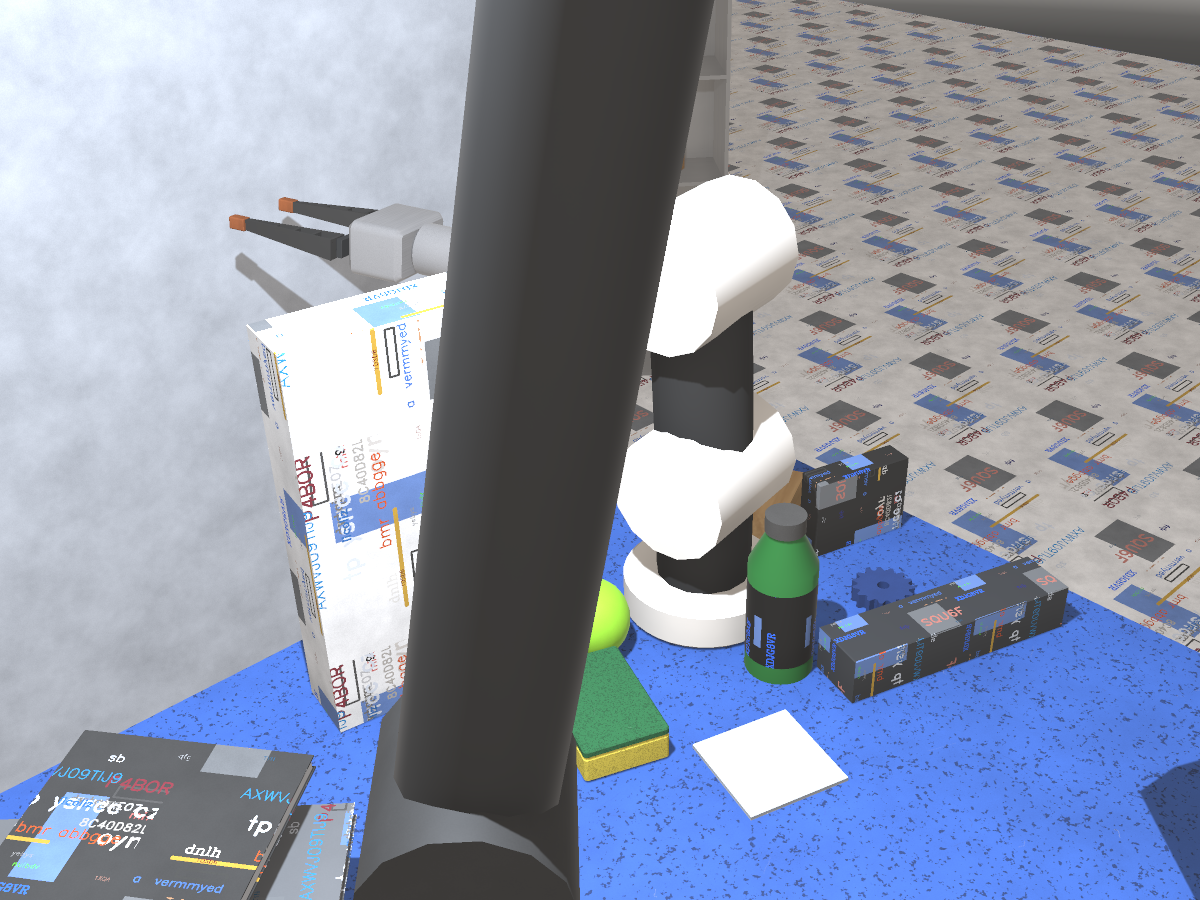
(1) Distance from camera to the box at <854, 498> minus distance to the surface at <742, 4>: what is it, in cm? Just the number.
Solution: -507.3
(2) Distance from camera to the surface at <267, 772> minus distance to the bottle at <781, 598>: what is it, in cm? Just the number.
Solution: -15.1
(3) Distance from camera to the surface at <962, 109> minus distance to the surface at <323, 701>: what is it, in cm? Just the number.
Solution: 371.6
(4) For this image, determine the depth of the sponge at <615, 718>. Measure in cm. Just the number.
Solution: 92.2
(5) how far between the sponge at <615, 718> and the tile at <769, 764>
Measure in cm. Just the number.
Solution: 11.0
